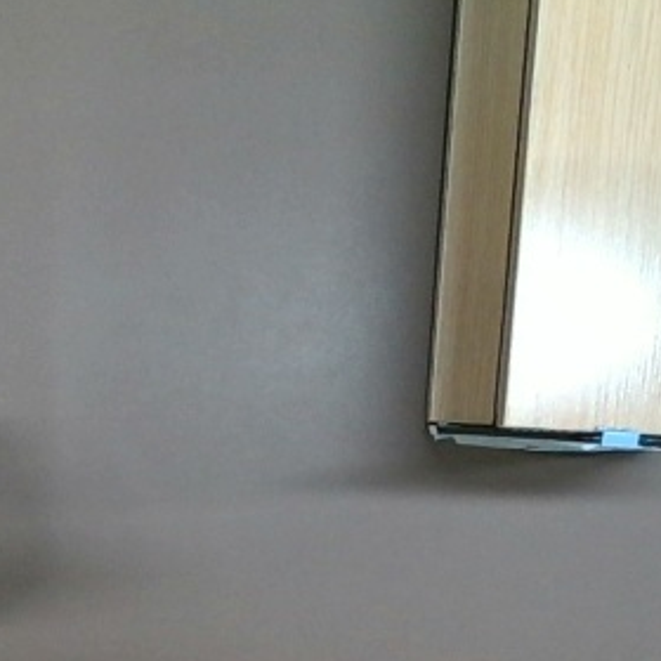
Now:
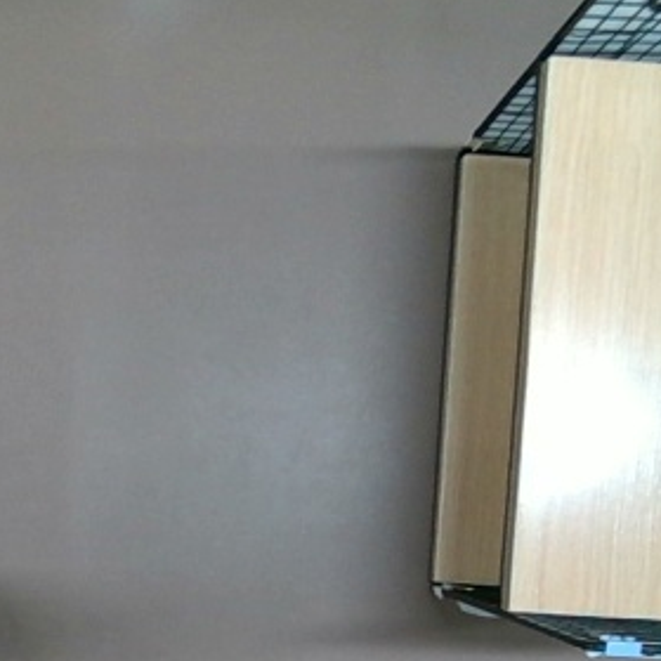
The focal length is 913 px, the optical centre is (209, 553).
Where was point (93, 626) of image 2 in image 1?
[82, 473]
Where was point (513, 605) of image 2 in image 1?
[507, 424]
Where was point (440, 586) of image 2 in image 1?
[436, 425]
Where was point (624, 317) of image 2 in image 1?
[630, 109]
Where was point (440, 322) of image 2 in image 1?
[438, 146]
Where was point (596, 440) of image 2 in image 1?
[597, 243]
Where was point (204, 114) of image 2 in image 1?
out of view
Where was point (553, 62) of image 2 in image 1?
out of view
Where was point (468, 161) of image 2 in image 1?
out of view
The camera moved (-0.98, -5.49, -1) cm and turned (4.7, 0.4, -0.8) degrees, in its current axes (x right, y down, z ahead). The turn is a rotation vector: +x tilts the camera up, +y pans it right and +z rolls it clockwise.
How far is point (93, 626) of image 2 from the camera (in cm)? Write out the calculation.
In image 1: (82, 473)
Lens distortion: small
With the camera's turn undone = (82, 473) rotated by (-4.7, -0.4, 0.8) degrees = (77, 546)
Parallax in y = 546 - 626 = -80 px
Pixels from centre = 546 - 553 = -7 px
Depth = (focal length × move down - pixels from centre × move ahead) / parallax = (913 × (-5.49) - (-7) × (-1)) / (-80) = (-5012.37 - 7) / (-80) = -5019.37 / (-80) = 62.7 cm
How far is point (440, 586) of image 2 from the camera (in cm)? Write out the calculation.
In image 1: (436, 425)
Lens distortion: small
With the camera's turn undone = (436, 425) rotated by (-4.7, -0.4, 0.8) degrees = (429, 504)
Parallax in y = 504 - 586 = -82 px
Pixels from centre = 504 - 553 = -49 px
Depth = (focal length × move down - pixels from centre × move ahead) / parallax = (913 × (-5.49) - (-49) × (-1)) / (-82) = (-5012.37 - 49) / (-82) = -5061.37 / (-82) = 61.7 cm
